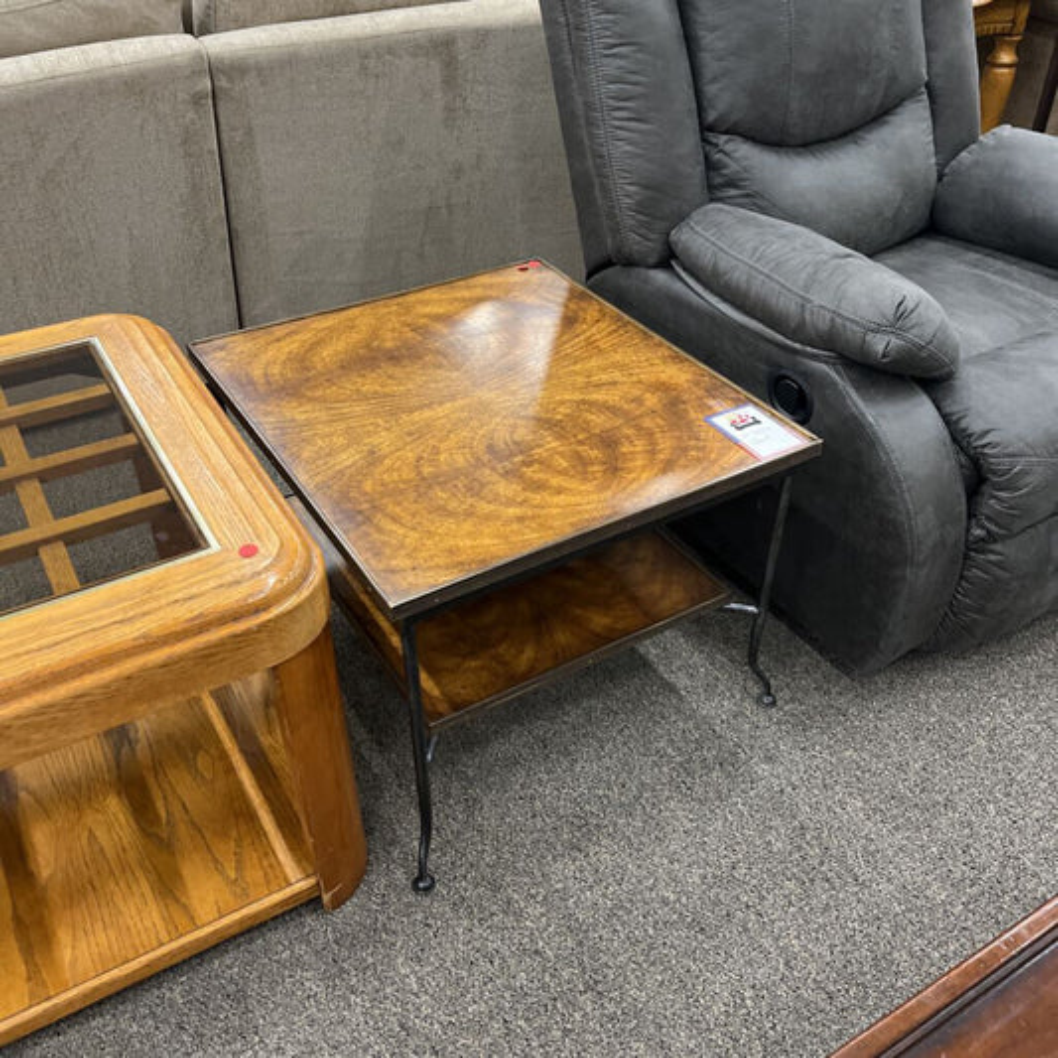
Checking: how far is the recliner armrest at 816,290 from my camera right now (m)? From the look of it, the recliner armrest at 816,290 is 2.59 meters from the camera.
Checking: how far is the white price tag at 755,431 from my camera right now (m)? From the look of it, the white price tag at 755,431 is 2.47 meters from the camera.
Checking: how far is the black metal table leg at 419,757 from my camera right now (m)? From the look of it, the black metal table leg at 419,757 is 2.36 meters from the camera.
